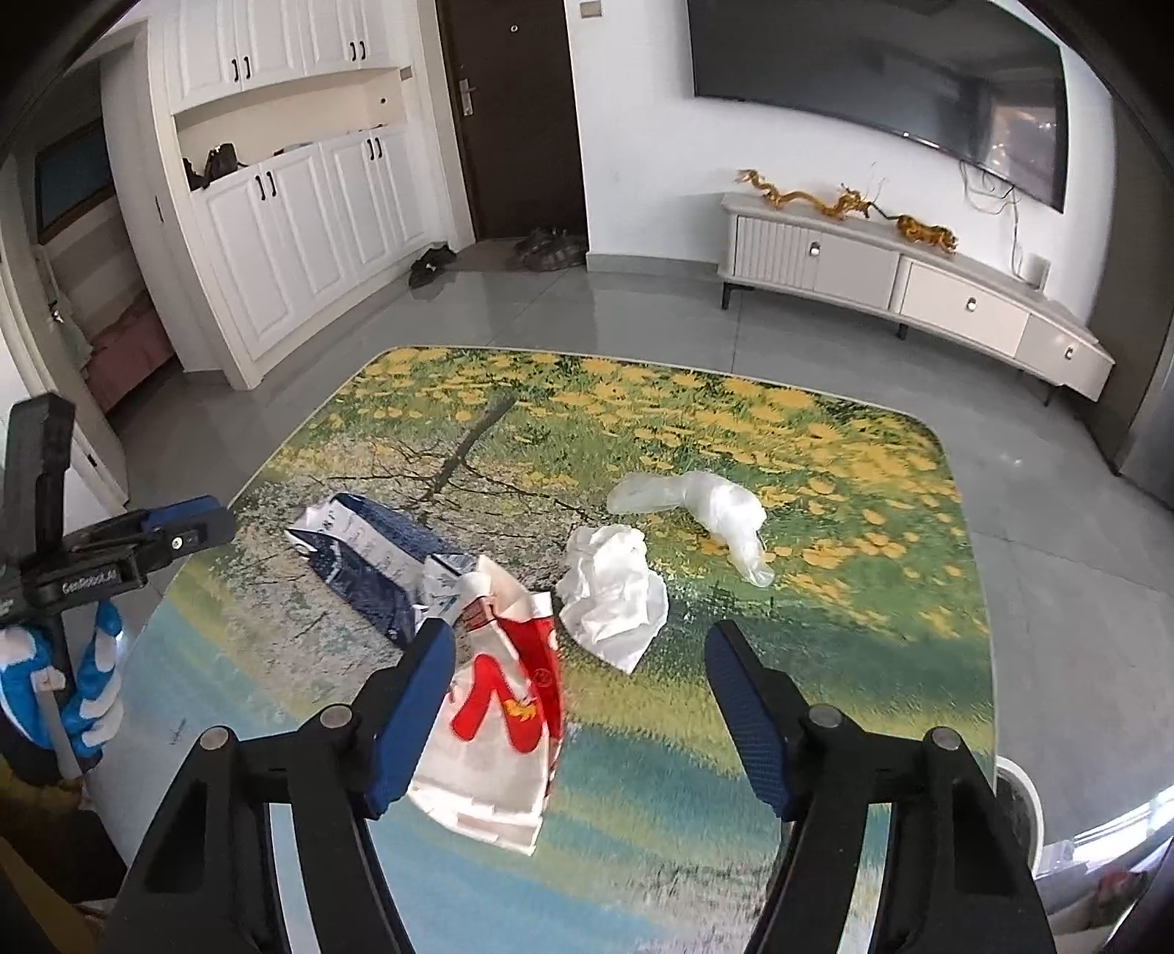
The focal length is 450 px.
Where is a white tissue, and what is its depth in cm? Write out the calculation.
Location: (609, 591)
Opposite edges: (576, 641), (643, 539)
Size in the image = √((643 - 576)² + (641 - 539)²) = 122 px
Actual size ≈ 6.2 cm
Depth = focal length · actual size / size in the image = 450 · 6.2 / 122 = 22.9 cm
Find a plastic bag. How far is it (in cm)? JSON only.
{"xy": [719, 505], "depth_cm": 24.0}
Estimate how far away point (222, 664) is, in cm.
22.3
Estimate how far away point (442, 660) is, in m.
0.10
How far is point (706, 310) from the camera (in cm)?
149.3
